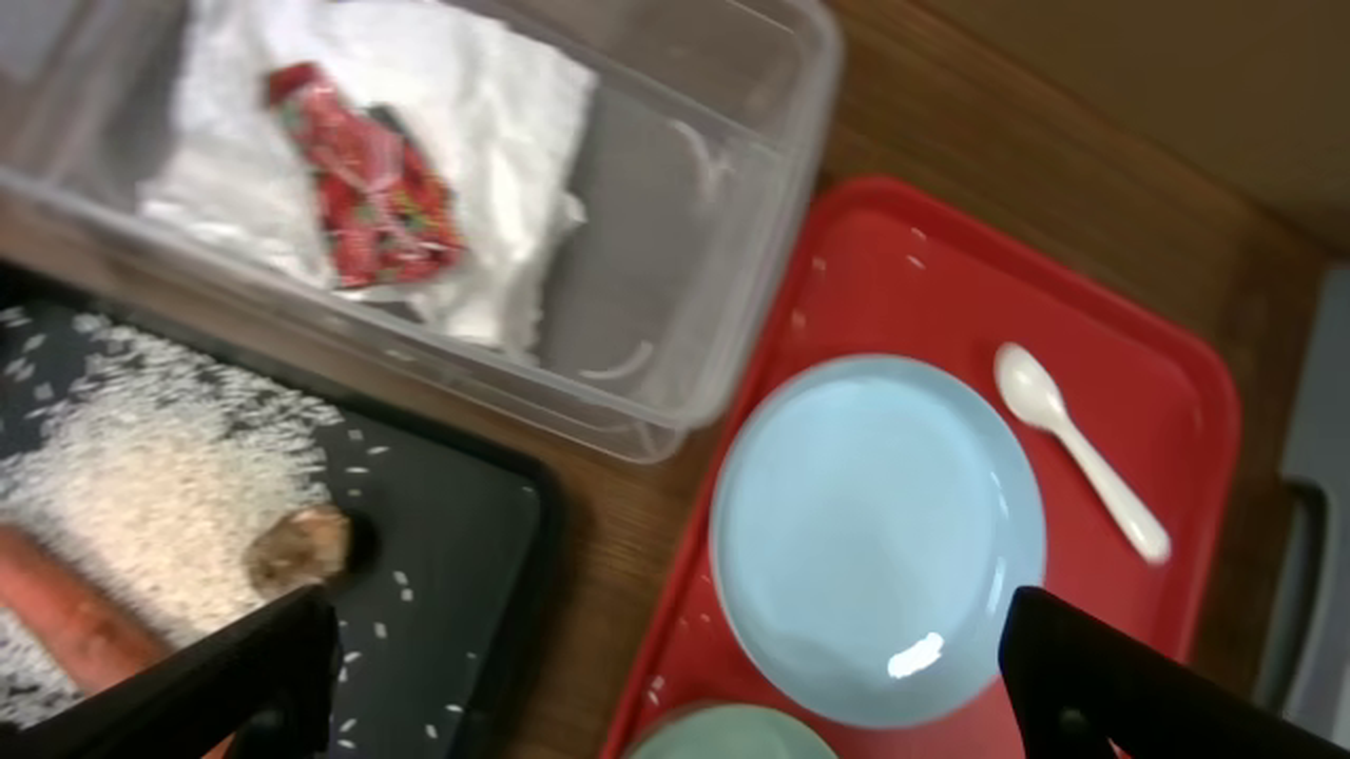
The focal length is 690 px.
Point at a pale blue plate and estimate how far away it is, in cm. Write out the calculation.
Pixel: (878, 519)
Edges: (795, 700), (953, 378)
Size in pixels = sqrt((953 - 795)**2 + (700 - 378)**2) = 359 px
True size ~ 18.7 cm
Distance from the camera = focal length * true size / size in pixels = 690 * 18.7 / 359 = 35.9 cm
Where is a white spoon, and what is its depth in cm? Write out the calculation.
Pixel: (1034, 399)
Edges: (998, 352), (1164, 560)
Size in pixels = sqrt((1164 - 998)**2 + (560 - 352)**2) = 266 px
True size ~ 15.7 cm
Distance from the camera = focal length * true size / size in pixels = 690 * 15.7 / 266 = 40.7 cm
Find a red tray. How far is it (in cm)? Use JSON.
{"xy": [912, 283], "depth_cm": 38.7}
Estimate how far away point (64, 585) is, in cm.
27.1
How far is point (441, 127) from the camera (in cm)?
30.5
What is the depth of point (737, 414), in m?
0.35
